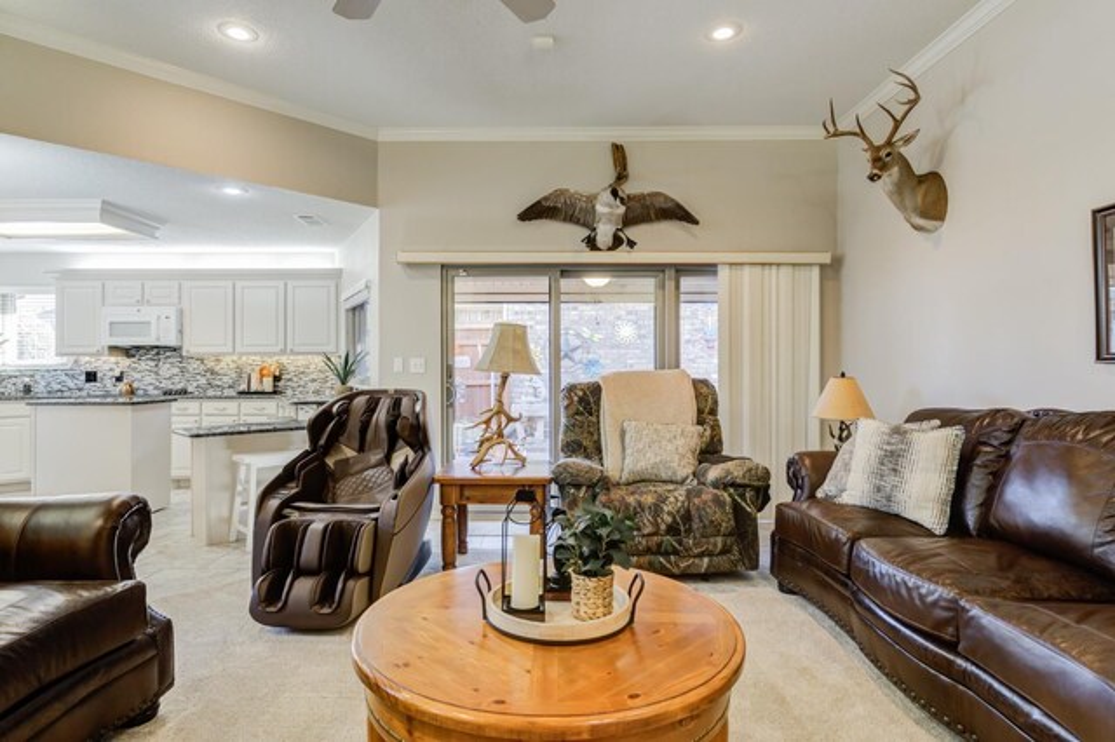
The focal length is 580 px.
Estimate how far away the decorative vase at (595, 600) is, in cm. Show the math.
Opposite edges: (591, 576), (591, 620)
True size ≈ 11.9 cm
Size in pixels = 620 - 576 = 44 px
Depth = focal length · true size / size in pixels = 580 · 11.9 / 44 = 156.9 cm
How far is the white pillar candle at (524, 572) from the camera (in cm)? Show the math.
Opposite edges: (527, 533), (525, 611)
True size ≈ 21.3 cm
Size in pixels = √((527 - 525)² + (611 - 533)²) = 78 px
Depth = focal length · true size / size in pixels = 580 · 21.3 / 78 = 158.4 cm
